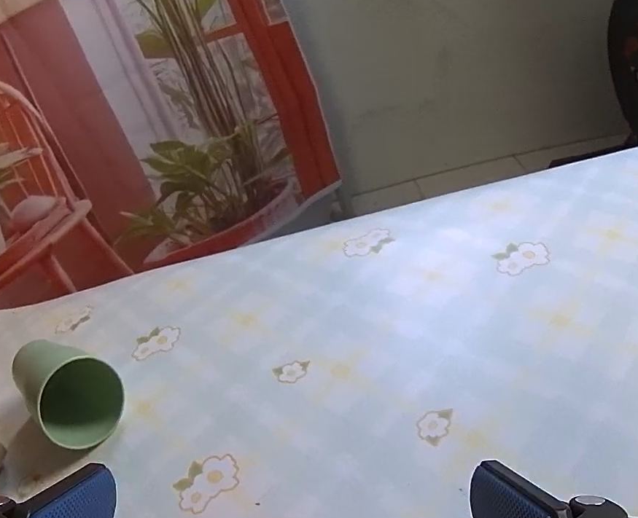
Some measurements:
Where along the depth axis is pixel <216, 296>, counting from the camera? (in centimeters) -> 46.7 centimeters.
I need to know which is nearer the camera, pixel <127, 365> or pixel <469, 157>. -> Pixel <127, 365>.
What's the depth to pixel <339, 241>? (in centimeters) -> 48.1 centimeters.
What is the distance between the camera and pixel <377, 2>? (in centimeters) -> 118.9 centimeters.
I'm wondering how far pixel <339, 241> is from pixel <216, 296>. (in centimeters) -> 11.8 centimeters.
